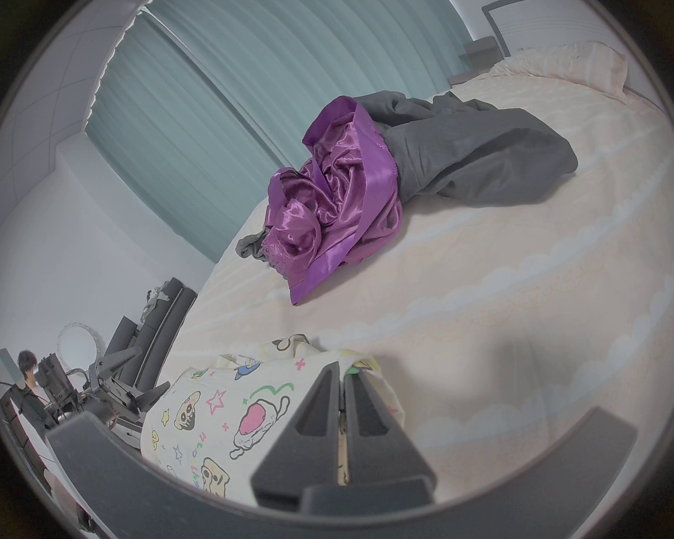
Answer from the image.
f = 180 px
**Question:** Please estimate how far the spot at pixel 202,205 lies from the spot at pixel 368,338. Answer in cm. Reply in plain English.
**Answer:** From the spot at pixel 202,205 to the spot at pixel 368,338 it is 210.9 cm.

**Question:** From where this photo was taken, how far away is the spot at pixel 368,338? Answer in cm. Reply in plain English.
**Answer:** From where the picture was taken, the spot at pixel 368,338 is about 13.1 cm away.

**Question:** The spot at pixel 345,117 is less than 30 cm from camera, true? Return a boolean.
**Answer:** true

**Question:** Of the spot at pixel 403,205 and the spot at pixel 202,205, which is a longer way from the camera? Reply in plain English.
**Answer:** Of the spot at pixel 403,205 and the spot at pixel 202,205, the more distant from the viewpoint is the spot at pixel 202,205.

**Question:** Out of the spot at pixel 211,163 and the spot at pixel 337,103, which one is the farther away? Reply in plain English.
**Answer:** Between the spot at pixel 211,163 and the spot at pixel 337,103, the one lying at greater depth is the spot at pixel 211,163.

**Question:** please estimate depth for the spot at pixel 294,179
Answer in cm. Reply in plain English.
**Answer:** The spot at pixel 294,179 has a depth from the camera of 18.7 cm.

